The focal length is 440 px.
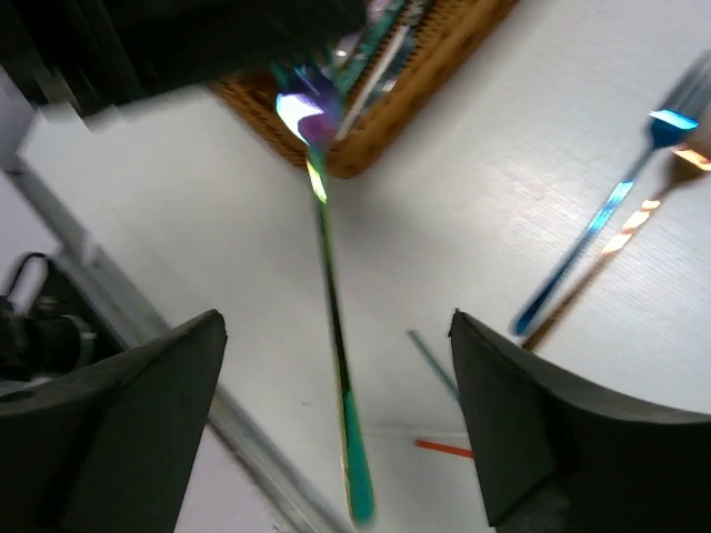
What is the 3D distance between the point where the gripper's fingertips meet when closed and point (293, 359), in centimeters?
24.4

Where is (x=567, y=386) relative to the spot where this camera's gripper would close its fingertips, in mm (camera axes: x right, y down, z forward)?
(47, 5, -66)

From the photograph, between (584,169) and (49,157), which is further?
(49,157)

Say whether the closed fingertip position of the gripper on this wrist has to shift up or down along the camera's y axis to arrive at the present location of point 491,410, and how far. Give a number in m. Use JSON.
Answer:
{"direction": "down", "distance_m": 0.017}

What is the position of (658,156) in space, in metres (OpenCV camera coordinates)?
(0.200, -0.078, 0.285)

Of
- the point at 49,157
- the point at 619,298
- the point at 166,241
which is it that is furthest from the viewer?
the point at 49,157

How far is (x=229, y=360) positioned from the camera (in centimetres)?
40.8

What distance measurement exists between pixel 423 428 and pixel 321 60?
273mm

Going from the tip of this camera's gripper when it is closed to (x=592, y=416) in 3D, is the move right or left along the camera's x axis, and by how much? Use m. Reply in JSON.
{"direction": "right", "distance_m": 0.041}

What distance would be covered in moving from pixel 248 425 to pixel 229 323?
0.10 metres

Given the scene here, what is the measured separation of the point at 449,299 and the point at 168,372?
25.6 cm

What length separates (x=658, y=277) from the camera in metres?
0.28

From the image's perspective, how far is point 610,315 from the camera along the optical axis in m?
0.29

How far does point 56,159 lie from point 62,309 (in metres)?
0.19

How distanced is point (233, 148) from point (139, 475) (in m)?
0.38

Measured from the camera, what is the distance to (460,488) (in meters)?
0.32

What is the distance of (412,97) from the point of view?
314mm

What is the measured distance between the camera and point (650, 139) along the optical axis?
0.29 meters

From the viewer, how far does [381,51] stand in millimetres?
355

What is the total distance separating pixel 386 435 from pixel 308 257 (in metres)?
0.16

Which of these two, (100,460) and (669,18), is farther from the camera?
(669,18)

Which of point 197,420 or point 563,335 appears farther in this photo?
point 563,335

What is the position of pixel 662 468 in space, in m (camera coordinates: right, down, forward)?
(0.037, 0.024, 0.052)

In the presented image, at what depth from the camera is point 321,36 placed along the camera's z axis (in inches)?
5.64

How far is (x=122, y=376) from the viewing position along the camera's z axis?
8.8 cm

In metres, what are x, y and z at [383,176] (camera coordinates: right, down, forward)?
(0.023, -0.081, 0.361)

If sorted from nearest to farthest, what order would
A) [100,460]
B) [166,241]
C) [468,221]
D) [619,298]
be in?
[100,460], [619,298], [468,221], [166,241]
